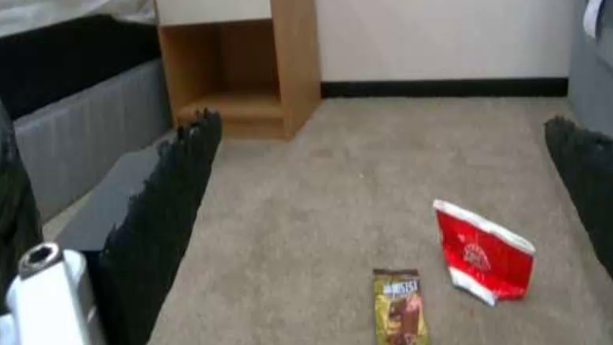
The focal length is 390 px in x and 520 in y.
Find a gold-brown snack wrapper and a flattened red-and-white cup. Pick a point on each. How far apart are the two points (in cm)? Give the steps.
Gold-brown snack wrapper: pixel (401, 323), depth ~ 57.5 cm
Flattened red-and-white cup: pixel (485, 251), depth ~ 60.7 cm
Difference in the image plane ~ 15.4 cm
Depth difference = 60.7 - 57.5 = 3.2 cm
Straight-line distance = sqrt(difference in the image plane**2 + depth difference**2) = sqrt(15.4**2 + 3.2**2) = 15.7 cm
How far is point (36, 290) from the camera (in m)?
0.065
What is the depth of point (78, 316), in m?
0.062
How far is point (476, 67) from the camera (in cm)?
129.4
